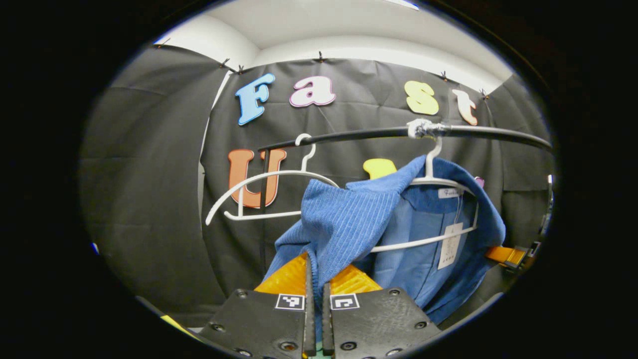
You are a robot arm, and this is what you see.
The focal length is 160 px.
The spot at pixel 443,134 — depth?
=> about 132 millimeters
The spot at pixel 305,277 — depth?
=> about 92 millimeters
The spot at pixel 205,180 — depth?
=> about 650 millimeters
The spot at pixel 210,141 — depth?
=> about 645 millimeters
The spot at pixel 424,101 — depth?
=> about 537 millimeters
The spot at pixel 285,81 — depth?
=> about 626 millimeters
